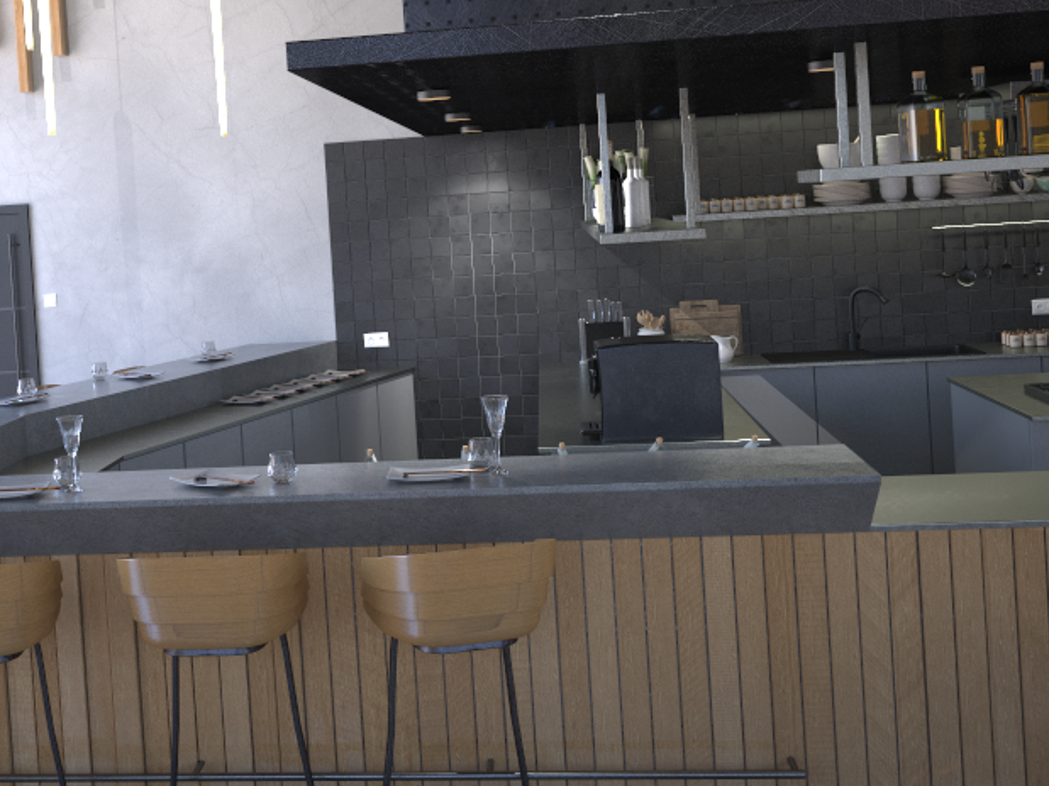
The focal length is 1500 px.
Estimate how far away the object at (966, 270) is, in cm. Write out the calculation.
Endpoints: (966, 232), (966, 288)
Actual size ~ 32.0 cm
Size in pixels = 288 - 232 = 56 px
Depth = focal length * actual size / size in pixels = 1500 * 32.0 / 56 = 857.1 cm
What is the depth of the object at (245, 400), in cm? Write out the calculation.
Endpoints: (223, 400), (273, 400)
Actual size ~ 25.9 cm
Size in pixels = 273 - 223 = 50 px
Depth = focal length * actual size / size in pixels = 1500 * 25.9 / 50 = 777.0 cm
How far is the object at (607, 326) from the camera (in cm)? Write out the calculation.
Endpoints: (588, 299), (588, 361)
Actual size ~ 36.3 cm
Size in pixels = 361 - 299 = 62 px
Depth = focal length * actual size / size in pixels = 1500 * 36.3 / 62 = 878.2 cm
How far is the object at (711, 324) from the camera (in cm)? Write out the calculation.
Endpoints: (668, 314), (742, 330)
Actual size ~ 44.5 cm
Size in pixels = sqrt((742 - 668)**2 + (330 - 314)**2) = 76 px
Depth = focal length * actual size / size in pixels = 1500 * 44.5 / 76 = 878.3 cm
